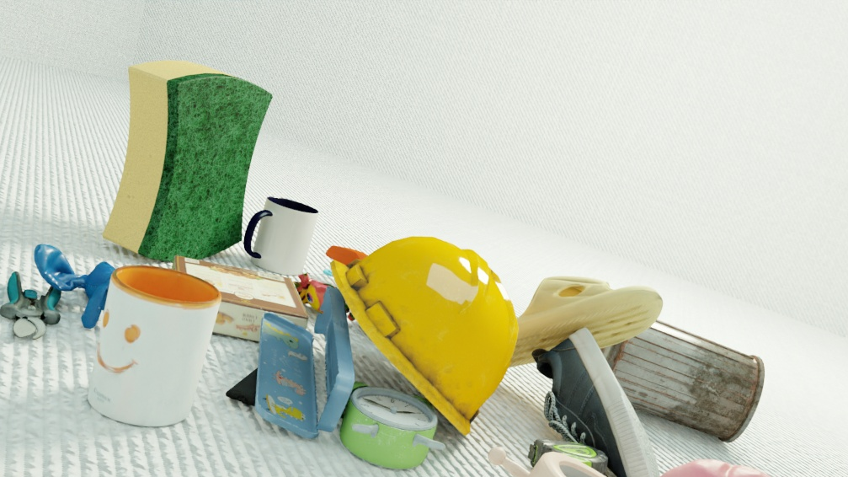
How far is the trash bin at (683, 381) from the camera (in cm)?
102.1
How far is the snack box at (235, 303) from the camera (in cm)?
88.1
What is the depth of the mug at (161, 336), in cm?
61.1
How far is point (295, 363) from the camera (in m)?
0.69
